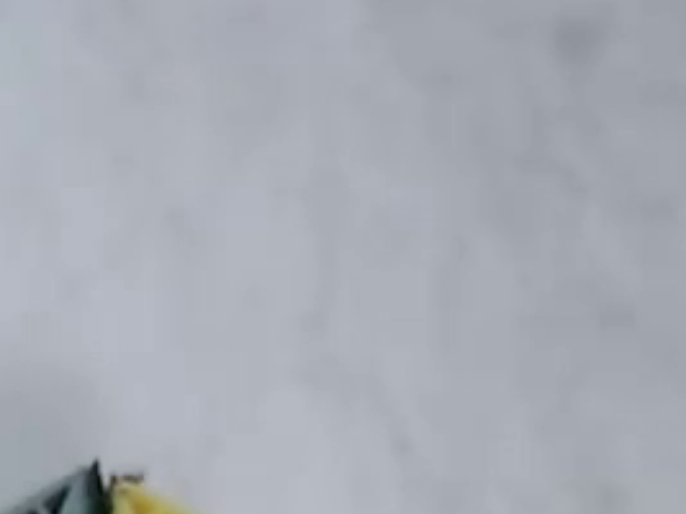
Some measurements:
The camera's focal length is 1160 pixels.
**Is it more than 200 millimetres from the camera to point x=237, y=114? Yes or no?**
no

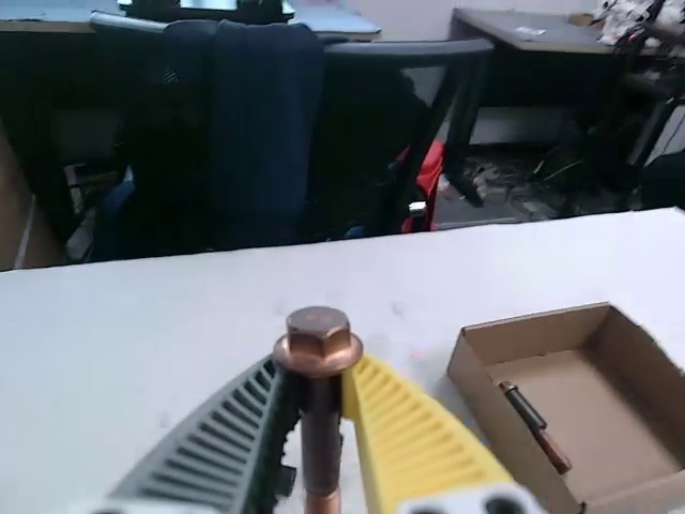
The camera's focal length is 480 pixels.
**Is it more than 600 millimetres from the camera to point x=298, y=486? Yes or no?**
no

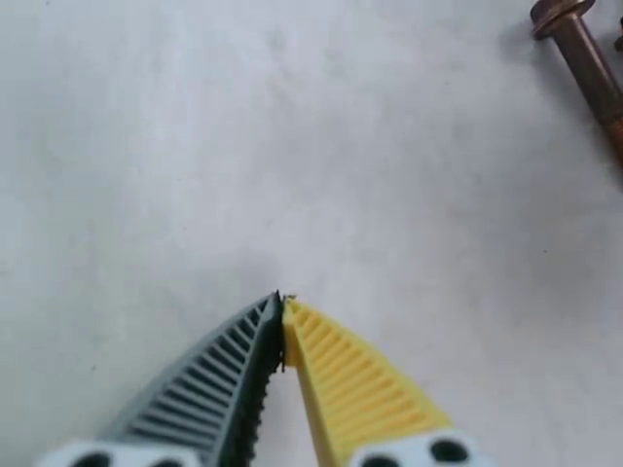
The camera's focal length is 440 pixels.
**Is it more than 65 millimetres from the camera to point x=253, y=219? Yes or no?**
yes

